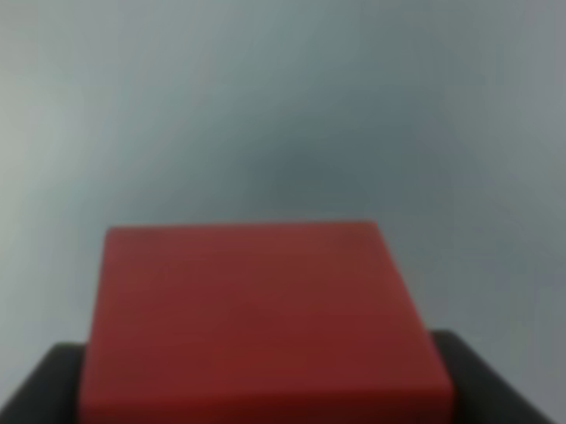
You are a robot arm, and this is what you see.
the point at column 493, row 299 range from camera: 10.2in
range to the point at column 37, row 161: 9.1in
the point at column 420, row 103 distance to camera: 9.7in
the point at column 103, row 97 observed depth: 9.1in
